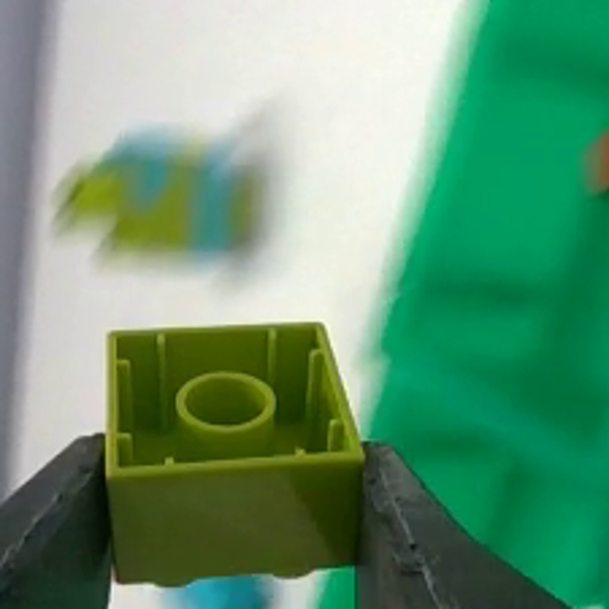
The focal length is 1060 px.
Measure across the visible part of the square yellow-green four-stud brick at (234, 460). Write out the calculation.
Physical size ≈ 3.5 cm
Opposite edges: (229, 329), (240, 575)
Size in the image = √((240 - 229)² + (575 - 329)²) = 246 px
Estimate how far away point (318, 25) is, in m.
0.564
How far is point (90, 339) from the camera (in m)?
0.765
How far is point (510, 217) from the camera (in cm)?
40.4
